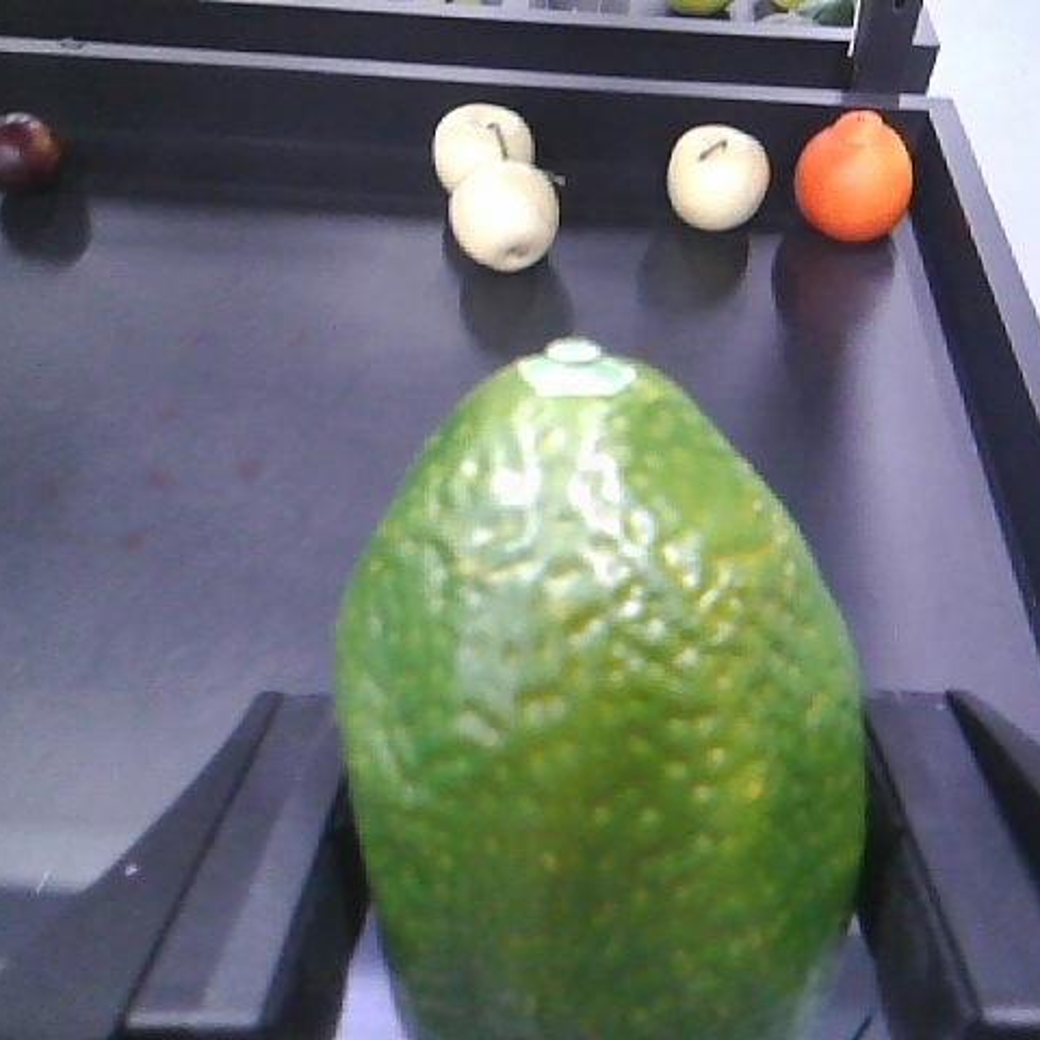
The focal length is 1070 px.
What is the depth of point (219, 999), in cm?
7.4
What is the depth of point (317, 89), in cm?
90.5
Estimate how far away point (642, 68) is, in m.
0.988
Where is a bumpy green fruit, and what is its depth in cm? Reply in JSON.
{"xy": [601, 726], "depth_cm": 9.3}
